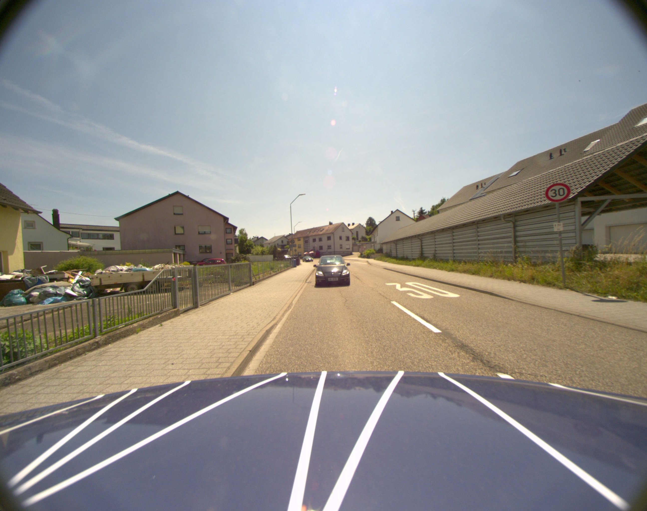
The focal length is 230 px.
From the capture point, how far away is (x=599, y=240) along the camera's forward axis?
1843cm

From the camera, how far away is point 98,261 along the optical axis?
71.7 feet

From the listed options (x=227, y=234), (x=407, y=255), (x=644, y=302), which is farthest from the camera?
(x=227, y=234)

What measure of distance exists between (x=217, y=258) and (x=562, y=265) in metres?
36.5

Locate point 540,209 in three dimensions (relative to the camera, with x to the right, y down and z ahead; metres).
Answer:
(8.50, -1.92, 8.97)

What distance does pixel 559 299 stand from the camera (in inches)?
251

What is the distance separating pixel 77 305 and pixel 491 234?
63.9 ft

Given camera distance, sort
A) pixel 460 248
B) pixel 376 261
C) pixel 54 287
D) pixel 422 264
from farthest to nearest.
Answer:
pixel 376 261 > pixel 422 264 > pixel 460 248 > pixel 54 287

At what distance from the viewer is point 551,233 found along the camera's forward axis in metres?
9.04

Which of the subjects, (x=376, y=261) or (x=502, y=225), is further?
(x=376, y=261)

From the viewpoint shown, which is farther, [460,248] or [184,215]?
[184,215]

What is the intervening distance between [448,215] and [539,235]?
10424 millimetres

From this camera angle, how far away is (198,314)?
672cm

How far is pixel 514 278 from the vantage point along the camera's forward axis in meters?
9.07

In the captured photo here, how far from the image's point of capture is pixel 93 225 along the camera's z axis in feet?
175

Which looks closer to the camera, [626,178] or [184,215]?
[626,178]

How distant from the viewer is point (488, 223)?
1255cm

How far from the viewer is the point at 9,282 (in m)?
9.88

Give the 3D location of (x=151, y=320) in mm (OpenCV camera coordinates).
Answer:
(-3878, 1387, 5071)

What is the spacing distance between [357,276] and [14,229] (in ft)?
59.7

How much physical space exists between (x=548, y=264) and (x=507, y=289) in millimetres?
2952

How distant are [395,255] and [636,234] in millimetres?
19106

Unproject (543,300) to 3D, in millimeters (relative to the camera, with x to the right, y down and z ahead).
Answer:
(6196, 1196, 6438)
